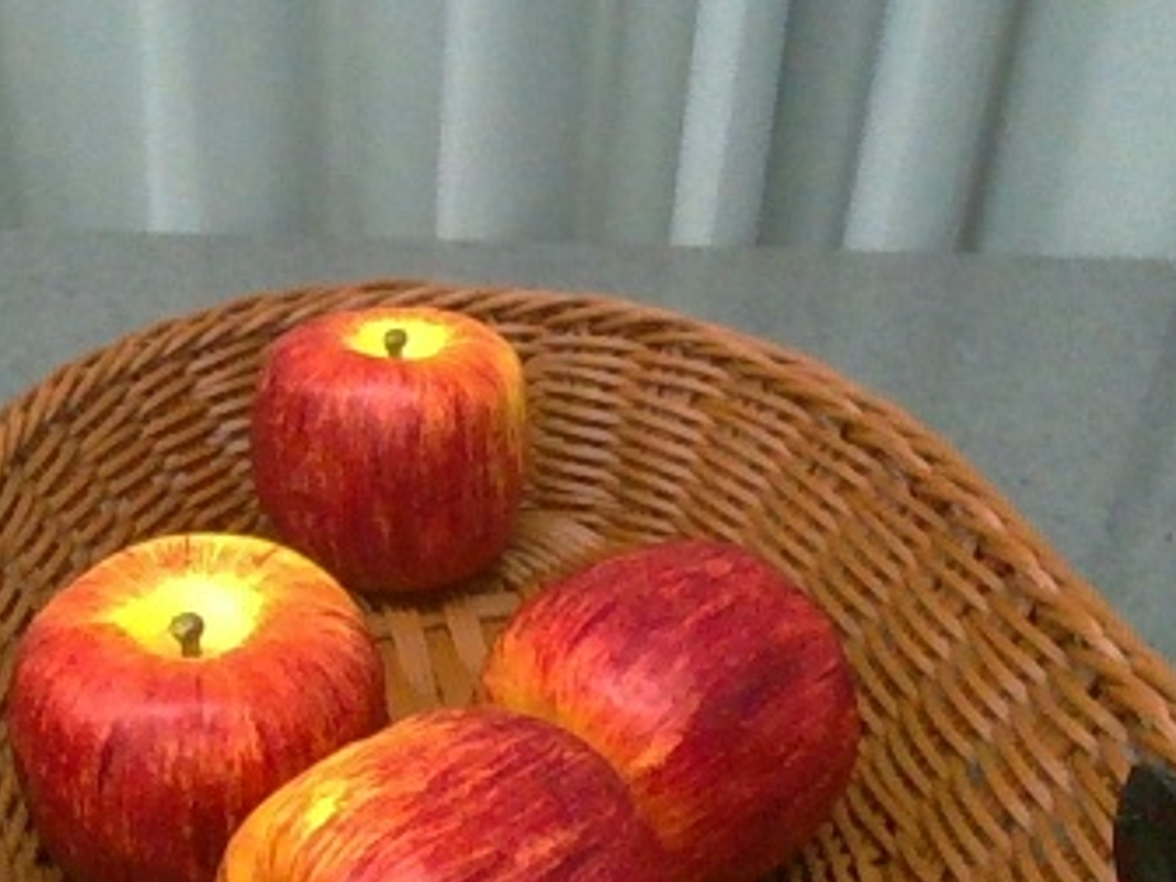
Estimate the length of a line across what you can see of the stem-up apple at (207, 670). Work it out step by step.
Physical size ≈ 6.9 cm
Endpoints: (50, 846), (307, 559)
Apparent size = √((307 − 50)² + (846 − 559)²) = 385 px
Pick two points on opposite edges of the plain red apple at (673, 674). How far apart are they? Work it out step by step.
Physical size ≈ 6.4 cm
Endpoints: (577, 571), (816, 827)
Apparent size = √((816 − 577)² + (827 − 571)²) = 350 px
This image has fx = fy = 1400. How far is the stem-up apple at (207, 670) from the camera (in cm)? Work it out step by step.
Distance from the camera = focal length × physical size / apparent size = 1400 × 6.9 / 385 = 25.1 cm
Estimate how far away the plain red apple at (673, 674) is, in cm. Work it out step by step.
Distance from the camera = focal length × physical size / apparent size = 1400 × 6.4 / 350 = 25.6 cm
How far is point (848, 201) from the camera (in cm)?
65.3
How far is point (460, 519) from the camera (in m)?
0.339
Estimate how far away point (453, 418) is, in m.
0.328
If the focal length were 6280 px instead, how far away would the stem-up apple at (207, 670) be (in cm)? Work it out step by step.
Distance from the camera = focal length × physical size / apparent size = 6280 × 6.9 / 385 = 112.6 cm
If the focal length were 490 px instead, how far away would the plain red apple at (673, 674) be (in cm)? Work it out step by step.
Distance from the camera = focal length × physical size / apparent size = 490 × 6.4 / 350 = 9.0 cm
